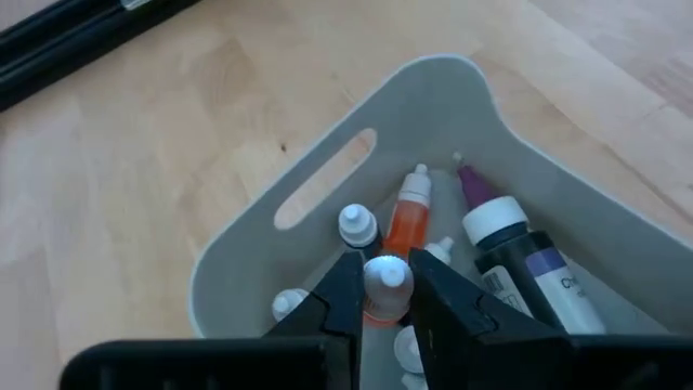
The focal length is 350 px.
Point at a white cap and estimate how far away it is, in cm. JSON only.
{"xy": [499, 212], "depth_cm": 15.9}
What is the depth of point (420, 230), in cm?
17.4
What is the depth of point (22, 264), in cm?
23.9
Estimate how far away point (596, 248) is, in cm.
15.1
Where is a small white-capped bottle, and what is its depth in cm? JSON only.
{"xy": [388, 277], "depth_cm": 8.7}
